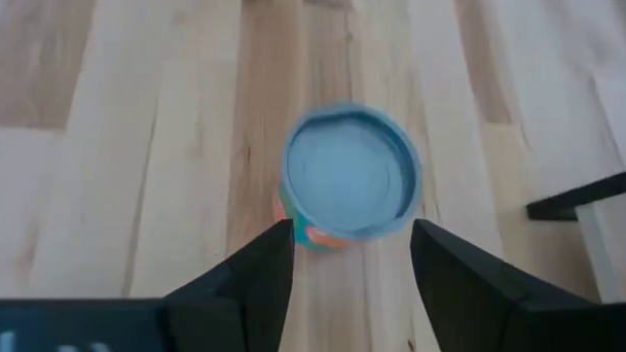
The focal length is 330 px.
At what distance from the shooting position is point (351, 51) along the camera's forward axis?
236 millimetres

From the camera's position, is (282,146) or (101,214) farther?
(282,146)

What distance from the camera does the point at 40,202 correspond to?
164 millimetres

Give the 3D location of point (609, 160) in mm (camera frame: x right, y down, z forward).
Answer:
(226, -12, 247)

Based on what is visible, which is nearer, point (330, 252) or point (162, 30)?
point (330, 252)

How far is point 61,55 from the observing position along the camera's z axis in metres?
0.193

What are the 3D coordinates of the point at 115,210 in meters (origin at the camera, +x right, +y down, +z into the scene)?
(-0.099, 0.017, 0.169)

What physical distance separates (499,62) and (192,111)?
235mm

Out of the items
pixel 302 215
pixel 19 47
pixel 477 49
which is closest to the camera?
pixel 302 215

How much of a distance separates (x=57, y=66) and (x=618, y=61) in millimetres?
433

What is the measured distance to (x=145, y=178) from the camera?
0.178 m

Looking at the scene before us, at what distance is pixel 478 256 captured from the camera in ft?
0.249

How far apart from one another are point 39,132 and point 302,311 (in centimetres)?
16.5

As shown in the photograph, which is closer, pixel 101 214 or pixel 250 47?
pixel 101 214

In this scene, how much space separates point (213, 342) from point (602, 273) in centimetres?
21.7

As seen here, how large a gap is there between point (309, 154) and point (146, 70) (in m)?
0.125

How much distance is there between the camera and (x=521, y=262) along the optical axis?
201 millimetres

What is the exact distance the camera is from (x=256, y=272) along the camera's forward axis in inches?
2.75

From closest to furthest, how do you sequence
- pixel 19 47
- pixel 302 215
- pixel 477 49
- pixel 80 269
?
pixel 302 215 < pixel 80 269 < pixel 19 47 < pixel 477 49

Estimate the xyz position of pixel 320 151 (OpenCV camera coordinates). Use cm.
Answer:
(0.3, -1.0, 14.4)

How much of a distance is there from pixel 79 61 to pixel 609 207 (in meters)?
0.310

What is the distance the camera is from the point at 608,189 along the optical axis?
175mm

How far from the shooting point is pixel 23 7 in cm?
19.9
